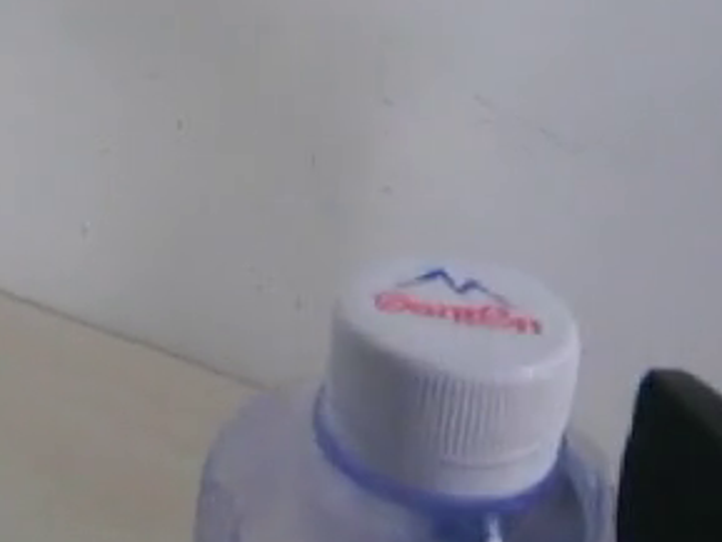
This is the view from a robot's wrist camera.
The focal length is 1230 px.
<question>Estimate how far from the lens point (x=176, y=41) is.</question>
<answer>approximately 0.498 m</answer>
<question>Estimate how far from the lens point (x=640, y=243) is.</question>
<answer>approximately 0.453 m</answer>
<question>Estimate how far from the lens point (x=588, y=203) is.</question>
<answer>approximately 0.455 m</answer>
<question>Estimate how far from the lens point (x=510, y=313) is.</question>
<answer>approximately 0.153 m</answer>
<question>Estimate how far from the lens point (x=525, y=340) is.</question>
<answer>approximately 0.152 m</answer>
